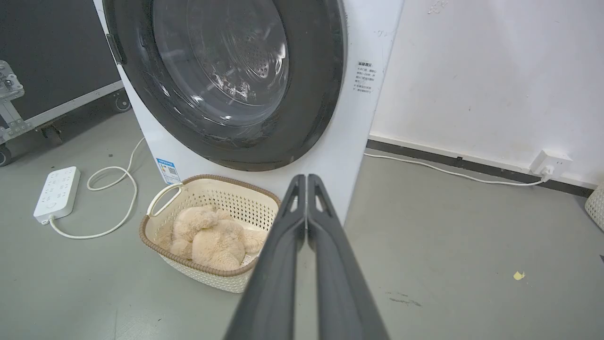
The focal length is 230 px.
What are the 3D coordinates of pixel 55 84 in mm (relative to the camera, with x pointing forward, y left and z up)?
(904, 1004, 336)

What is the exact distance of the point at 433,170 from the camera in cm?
96.1

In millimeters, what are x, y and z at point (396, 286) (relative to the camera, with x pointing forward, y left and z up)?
(589, -246, -308)

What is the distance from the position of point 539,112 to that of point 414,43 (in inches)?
19.52

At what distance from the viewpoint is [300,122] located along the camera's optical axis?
1.382ft

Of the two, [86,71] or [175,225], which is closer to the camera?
[175,225]

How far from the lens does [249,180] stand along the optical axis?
62.4 cm

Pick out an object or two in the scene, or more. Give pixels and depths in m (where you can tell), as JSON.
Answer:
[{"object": "white washing machine", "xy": [349, 123], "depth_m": 0.429}, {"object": "cream perforated basket", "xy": [160, 208]}]

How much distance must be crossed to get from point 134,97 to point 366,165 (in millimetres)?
821

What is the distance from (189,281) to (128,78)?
1.644ft

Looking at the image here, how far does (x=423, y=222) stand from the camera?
29.57 inches

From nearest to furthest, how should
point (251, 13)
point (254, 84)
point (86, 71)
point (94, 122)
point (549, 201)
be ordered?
point (251, 13)
point (254, 84)
point (549, 201)
point (86, 71)
point (94, 122)

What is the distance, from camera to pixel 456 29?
71.4cm

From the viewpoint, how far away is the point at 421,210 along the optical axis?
0.79 metres

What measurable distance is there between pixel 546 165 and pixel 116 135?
5.897 ft

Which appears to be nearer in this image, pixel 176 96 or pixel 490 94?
pixel 176 96

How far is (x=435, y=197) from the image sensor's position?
83.8 centimetres

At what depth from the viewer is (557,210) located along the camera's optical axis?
0.79 m
